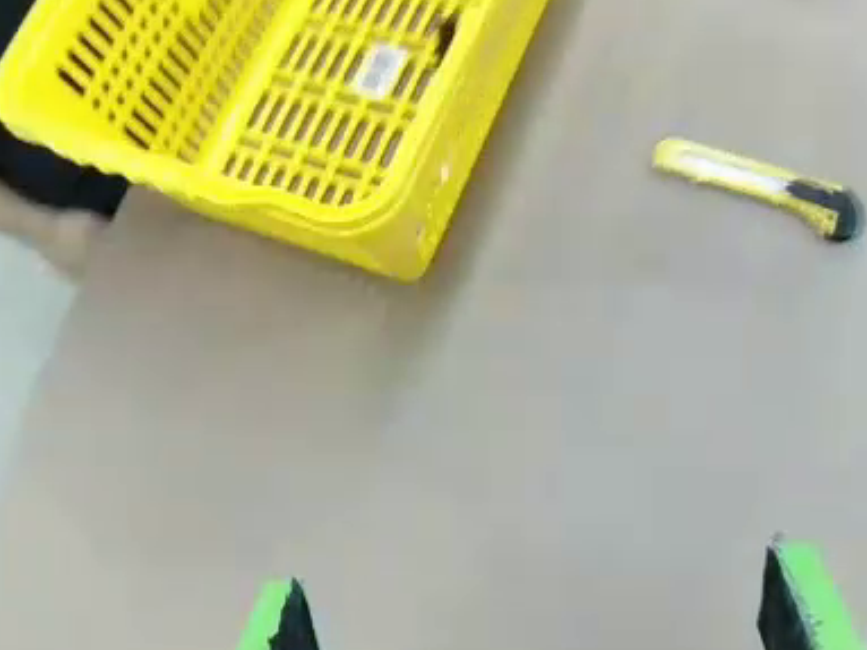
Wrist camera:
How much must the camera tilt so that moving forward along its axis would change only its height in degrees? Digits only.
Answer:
18
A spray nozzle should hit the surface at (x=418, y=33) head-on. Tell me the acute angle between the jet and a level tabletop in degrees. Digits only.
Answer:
89
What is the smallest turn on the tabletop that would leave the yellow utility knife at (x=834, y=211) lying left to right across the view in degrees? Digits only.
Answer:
26
